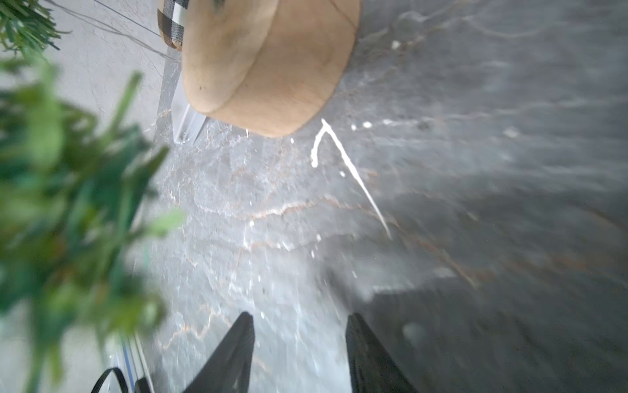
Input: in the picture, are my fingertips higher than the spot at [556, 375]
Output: Yes
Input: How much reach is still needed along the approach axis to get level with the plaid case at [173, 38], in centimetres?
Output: 22.4 cm
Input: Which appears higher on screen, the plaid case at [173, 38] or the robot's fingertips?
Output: The plaid case at [173, 38]
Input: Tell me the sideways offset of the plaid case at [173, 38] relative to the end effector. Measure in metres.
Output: Left by 0.144 m
